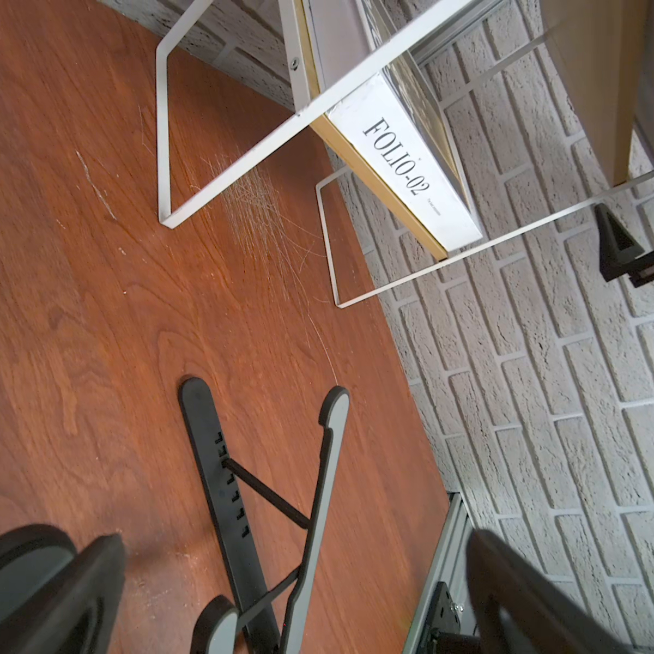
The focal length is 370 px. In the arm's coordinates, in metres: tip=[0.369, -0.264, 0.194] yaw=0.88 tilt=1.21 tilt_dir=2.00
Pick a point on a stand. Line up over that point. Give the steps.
Stand: pixel (223, 618)
Going straight down, the gripper lands at: (42, 559)
Offset right in the image ≈ 0.057 m
Offset up in the image ≈ -0.024 m
Image right, in the arm's axes = (cos(yaw), sin(yaw)) = (cos(0.88), sin(0.88)) = (0.637, 0.771)
Image up, in the arm's axes = (-sin(yaw), cos(yaw)) = (-0.771, 0.637)
Move = offset right × image right + offset up × image up = 0.057 × (0.637, 0.771) + (-0.024) × (-0.771, 0.637) = (0.055, 0.029) m
Goal = tip + move = (0.369, -0.264) + (0.055, 0.029) = (0.424, -0.235) m
Distance to move = √(0.055² + 0.029²) = 0.062 m
Lined up to begin with (within 0.02 m)? 0.062 ≥ 0.02, so no
